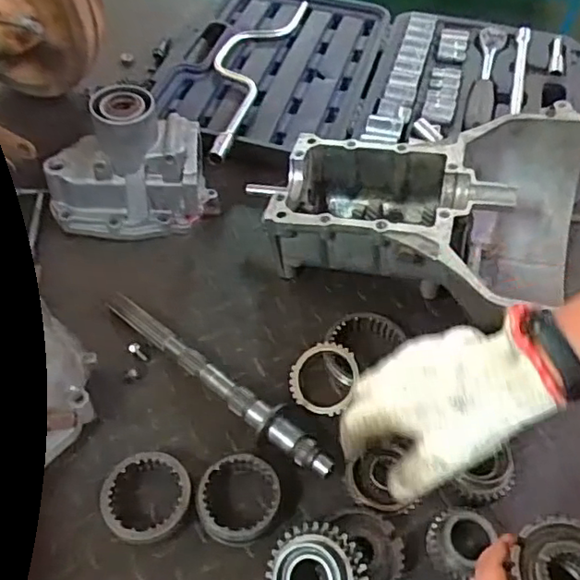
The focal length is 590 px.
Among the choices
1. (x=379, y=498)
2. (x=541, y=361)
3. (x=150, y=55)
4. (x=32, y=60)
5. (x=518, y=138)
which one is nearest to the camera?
(x=541, y=361)

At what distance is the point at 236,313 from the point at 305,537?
0.822 feet

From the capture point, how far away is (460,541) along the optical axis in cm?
48.3

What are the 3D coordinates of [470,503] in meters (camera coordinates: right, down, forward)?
(0.150, 0.177, 0.490)

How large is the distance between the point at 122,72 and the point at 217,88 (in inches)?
8.06

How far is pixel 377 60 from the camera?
85.9 centimetres

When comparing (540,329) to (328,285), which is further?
(328,285)

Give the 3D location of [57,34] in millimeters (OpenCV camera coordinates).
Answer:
(-301, -331, 767)

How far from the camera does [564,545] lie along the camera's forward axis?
0.991 feet

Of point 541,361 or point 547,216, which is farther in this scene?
point 547,216

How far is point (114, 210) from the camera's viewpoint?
0.679 meters

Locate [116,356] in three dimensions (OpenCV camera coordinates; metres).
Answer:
(-0.169, 0.065, 0.579)

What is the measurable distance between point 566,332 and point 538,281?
292 mm

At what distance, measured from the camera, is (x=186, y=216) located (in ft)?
2.251

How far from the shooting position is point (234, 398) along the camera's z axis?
0.528m

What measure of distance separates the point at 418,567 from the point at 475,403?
6.58 inches

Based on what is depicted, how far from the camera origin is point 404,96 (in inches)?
30.88

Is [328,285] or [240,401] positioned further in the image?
[328,285]

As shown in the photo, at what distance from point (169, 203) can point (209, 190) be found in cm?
6.3

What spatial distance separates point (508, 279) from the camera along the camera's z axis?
0.654m

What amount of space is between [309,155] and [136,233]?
0.712 ft

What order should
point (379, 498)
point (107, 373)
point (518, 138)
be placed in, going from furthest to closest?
point (518, 138), point (107, 373), point (379, 498)

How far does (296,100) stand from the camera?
825 mm
